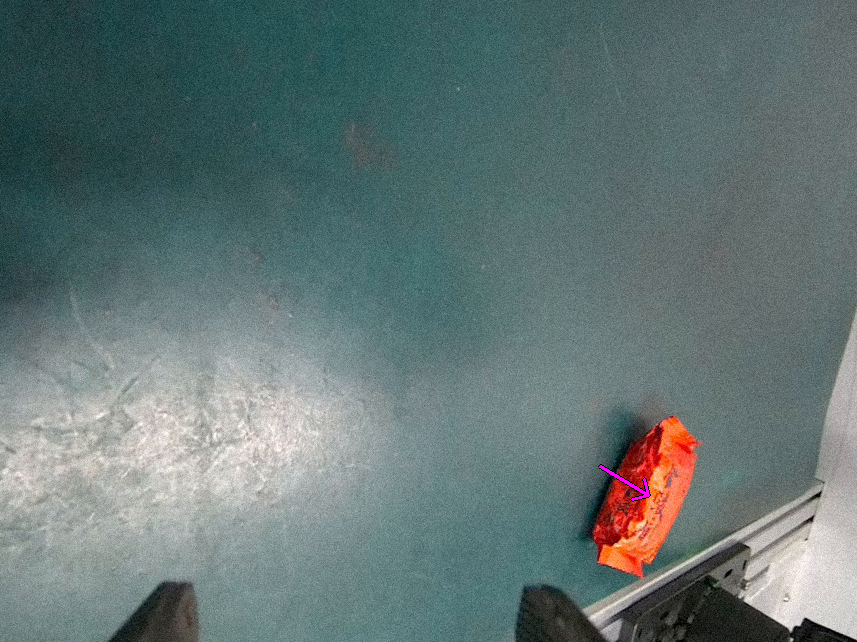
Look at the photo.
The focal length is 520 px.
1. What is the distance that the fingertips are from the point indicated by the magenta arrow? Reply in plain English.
From the fingertips, the distance to the point indicated by the magenta arrow comes to 11.1in.
